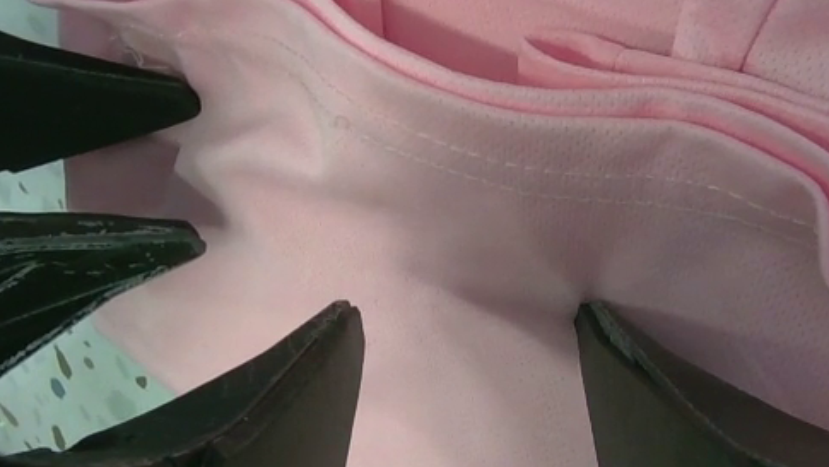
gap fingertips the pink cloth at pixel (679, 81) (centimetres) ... 6.7
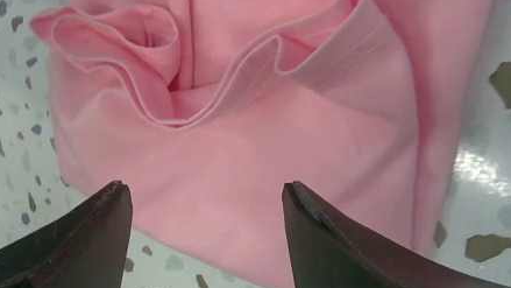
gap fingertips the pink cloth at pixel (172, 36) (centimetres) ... 13.1
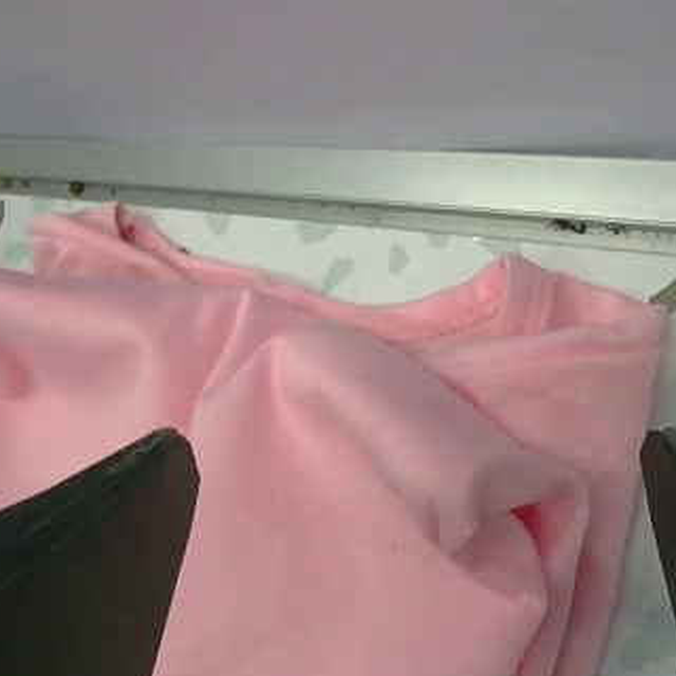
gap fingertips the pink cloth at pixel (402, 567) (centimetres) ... 7.3
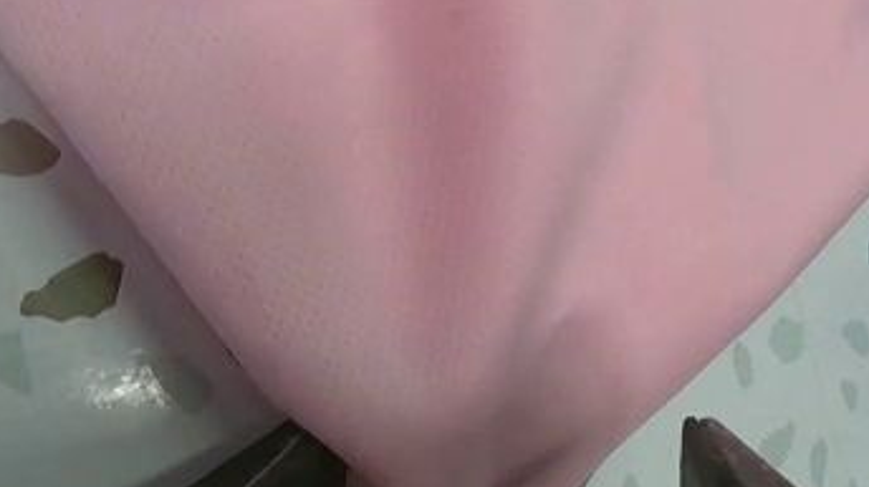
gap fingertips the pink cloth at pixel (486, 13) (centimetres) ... 6.6
